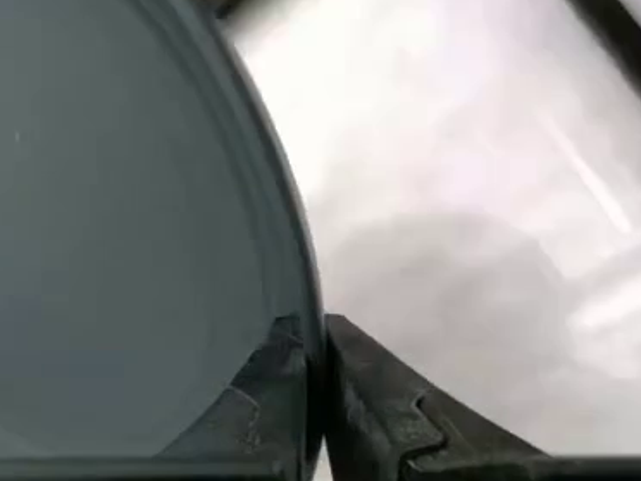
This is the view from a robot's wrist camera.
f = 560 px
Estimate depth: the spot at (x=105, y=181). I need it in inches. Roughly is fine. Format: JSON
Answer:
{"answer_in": 5}
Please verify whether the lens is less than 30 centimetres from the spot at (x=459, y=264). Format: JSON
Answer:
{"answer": true}
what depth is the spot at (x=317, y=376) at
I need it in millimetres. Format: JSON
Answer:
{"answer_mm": 90}
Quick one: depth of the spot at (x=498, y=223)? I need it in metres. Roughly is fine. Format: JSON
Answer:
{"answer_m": 0.19}
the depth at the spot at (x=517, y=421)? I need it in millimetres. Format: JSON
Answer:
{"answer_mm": 173}
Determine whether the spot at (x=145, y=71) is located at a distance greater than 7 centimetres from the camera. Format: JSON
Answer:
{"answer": true}
